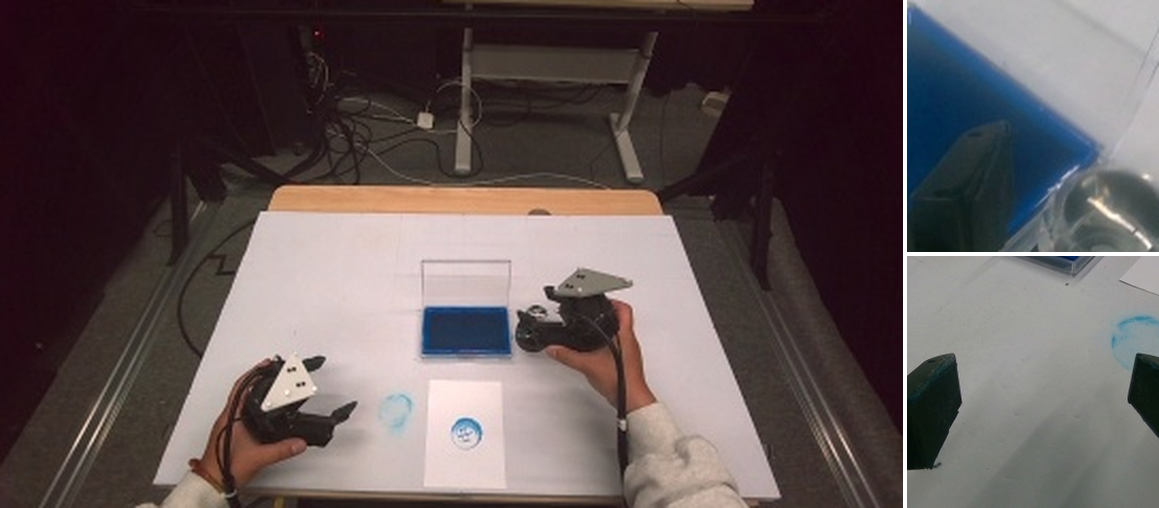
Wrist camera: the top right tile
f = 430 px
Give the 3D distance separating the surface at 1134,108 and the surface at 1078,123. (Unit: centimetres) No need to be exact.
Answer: 3 cm
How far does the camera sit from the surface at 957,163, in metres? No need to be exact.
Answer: 0.08 m
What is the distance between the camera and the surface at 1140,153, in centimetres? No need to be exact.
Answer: 19 cm
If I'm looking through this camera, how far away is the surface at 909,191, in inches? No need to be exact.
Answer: 7 in
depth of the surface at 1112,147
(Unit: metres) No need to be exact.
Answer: 0.19 m
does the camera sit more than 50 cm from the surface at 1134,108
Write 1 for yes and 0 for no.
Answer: 0
